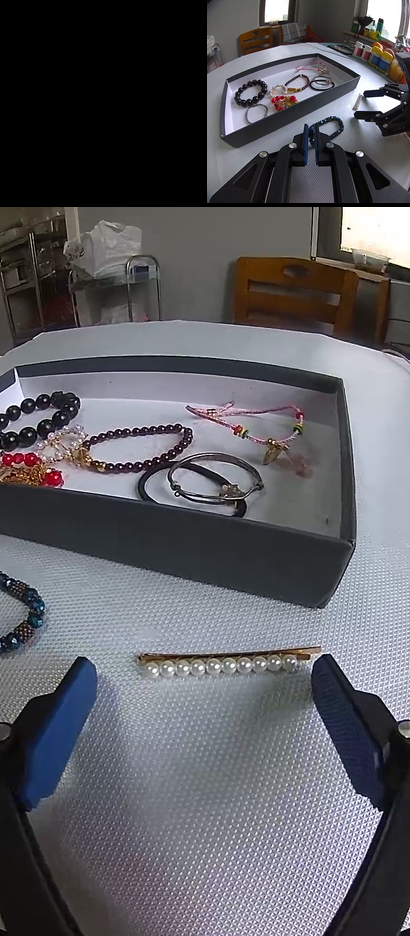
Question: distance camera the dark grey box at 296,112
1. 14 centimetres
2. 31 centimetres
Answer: 1. 14 centimetres

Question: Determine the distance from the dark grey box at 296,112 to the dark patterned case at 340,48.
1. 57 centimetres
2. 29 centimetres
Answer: 1. 57 centimetres

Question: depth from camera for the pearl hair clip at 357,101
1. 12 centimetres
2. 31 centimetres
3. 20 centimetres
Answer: 3. 20 centimetres

